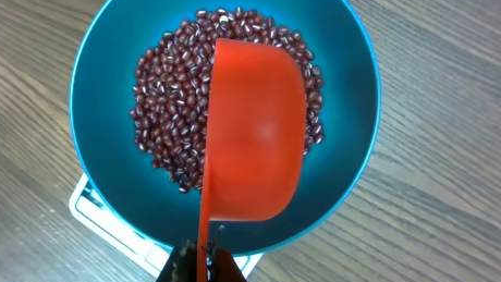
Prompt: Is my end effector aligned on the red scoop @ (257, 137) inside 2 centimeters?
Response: No

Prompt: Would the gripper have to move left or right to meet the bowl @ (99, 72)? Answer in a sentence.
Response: To bring the tool in line with the bowl @ (99, 72), nudge it left.

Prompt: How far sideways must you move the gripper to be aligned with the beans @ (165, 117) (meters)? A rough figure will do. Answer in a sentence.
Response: For the fingers to line up with the beans @ (165, 117), the hand should shift 0.03 meters left.

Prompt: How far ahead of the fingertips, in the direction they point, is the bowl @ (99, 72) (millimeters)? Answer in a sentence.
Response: Only counting the approach direction, the bowl @ (99, 72) is forward of the fingertip plane by 140 millimeters.

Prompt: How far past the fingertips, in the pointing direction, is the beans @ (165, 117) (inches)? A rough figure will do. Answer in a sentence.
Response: Measured along the approach axis, the fingertips are short of the beans @ (165, 117) by 6 inches.

